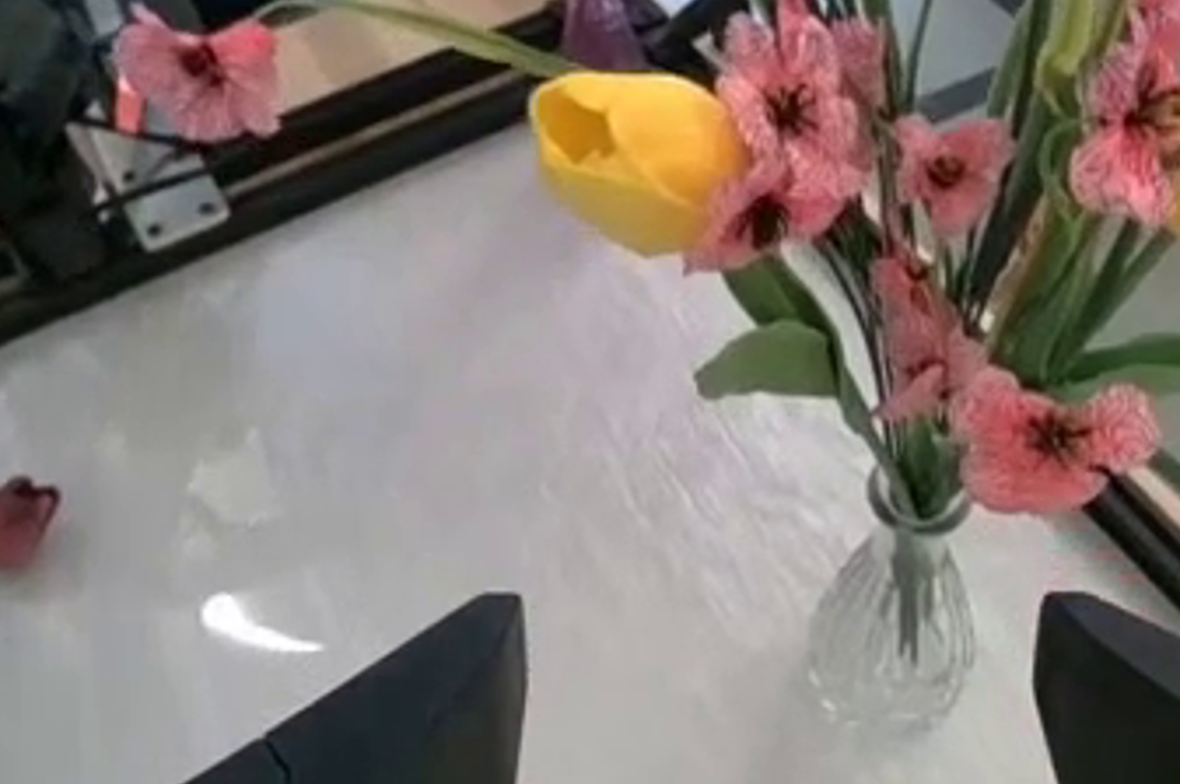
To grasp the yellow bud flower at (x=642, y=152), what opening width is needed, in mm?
around 35 mm

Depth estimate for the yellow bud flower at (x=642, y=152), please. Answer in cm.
around 20 cm

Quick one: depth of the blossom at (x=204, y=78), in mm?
around 260 mm

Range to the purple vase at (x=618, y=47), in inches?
around 25 in

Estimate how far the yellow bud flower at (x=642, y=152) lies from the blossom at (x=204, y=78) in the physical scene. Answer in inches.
around 5 in

